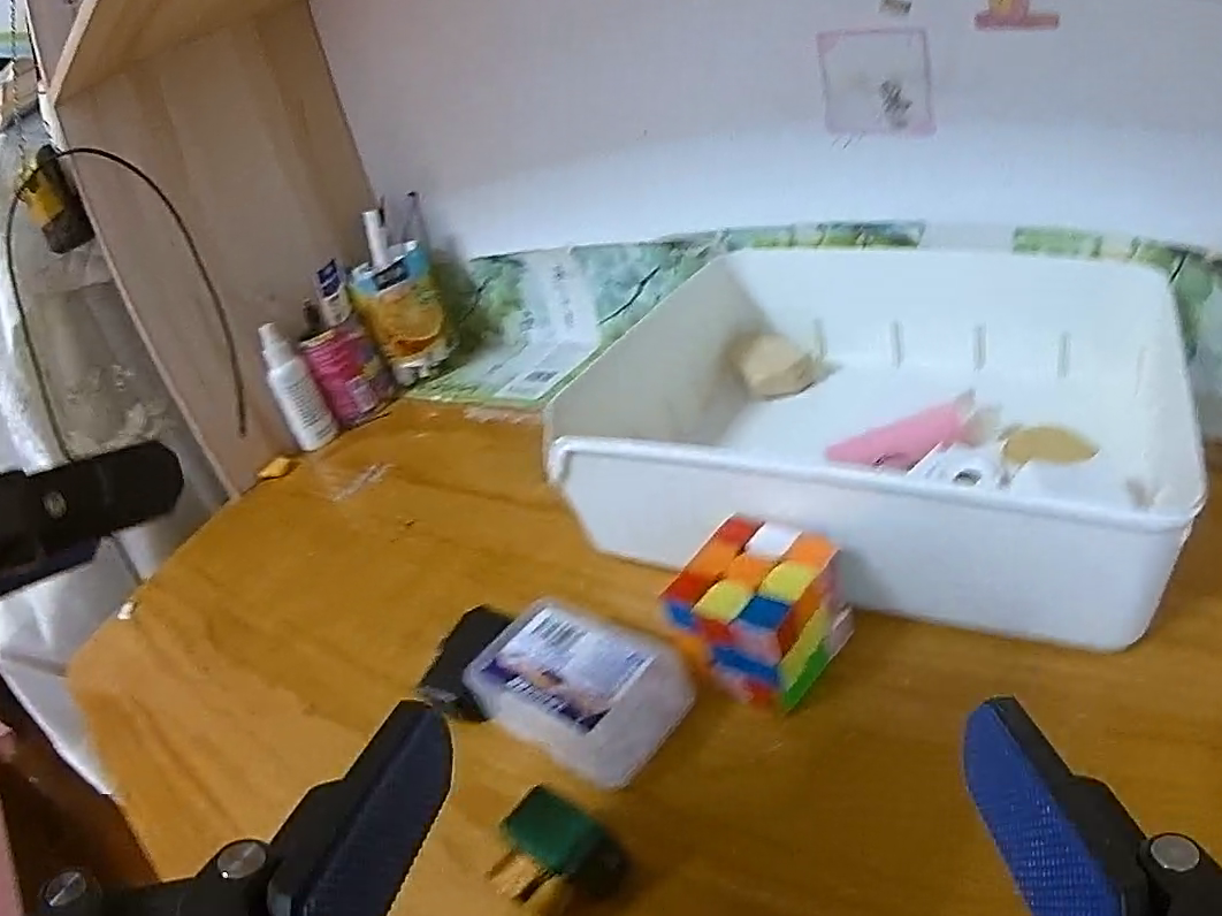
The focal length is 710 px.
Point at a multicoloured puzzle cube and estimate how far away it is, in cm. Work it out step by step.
Location: (758, 615)
Endpoints: (712, 668), (827, 539)
Size in the image = √((827 - 712)² + (668 - 539)²) = 173 px
Actual size ≈ 7.1 cm
Distance from the camera = focal length · actual size / size in the image = 710 · 7.1 / 173 = 29.1 cm
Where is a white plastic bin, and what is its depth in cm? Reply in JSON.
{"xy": [885, 551], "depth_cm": 29.0}
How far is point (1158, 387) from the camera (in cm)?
34.5
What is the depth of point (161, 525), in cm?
57.2
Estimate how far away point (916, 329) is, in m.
0.468
